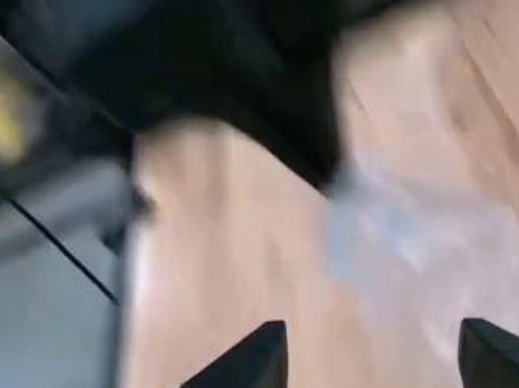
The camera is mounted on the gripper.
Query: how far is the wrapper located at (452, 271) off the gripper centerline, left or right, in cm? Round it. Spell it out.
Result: Seven centimetres right.
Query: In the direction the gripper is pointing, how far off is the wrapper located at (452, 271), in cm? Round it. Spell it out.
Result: Nineteen centimetres.
